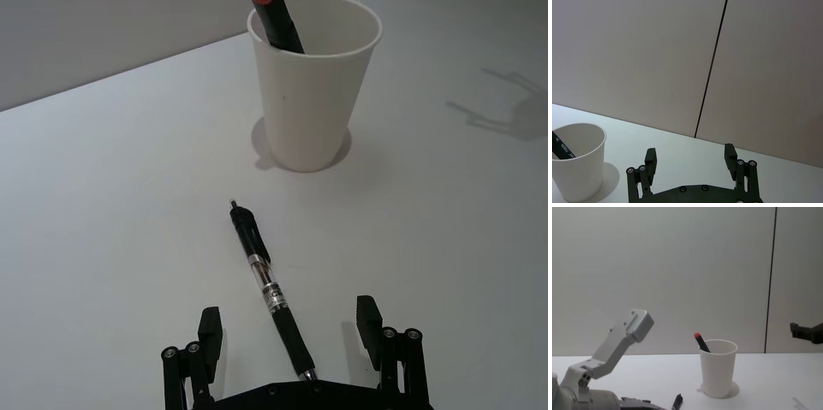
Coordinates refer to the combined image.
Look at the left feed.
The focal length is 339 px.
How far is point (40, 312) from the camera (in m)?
0.21
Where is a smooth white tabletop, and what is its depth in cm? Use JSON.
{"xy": [103, 213], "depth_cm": 25.8}
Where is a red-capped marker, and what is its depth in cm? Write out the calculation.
Pixel: (279, 21)
Opposite edges: (265, 31), (292, 21)
Apparent size = sqrt((292 - 265)^2 + (31 - 21)^2) = 29 px
Physical size ≈ 1.6 cm
Depth = focal length * physical size / apparent size = 339 * 1.6 / 29 = 18.7 cm
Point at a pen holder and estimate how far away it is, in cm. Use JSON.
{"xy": [312, 94], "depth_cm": 22.1}
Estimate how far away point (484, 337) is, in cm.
21.1
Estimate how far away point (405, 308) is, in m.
0.22
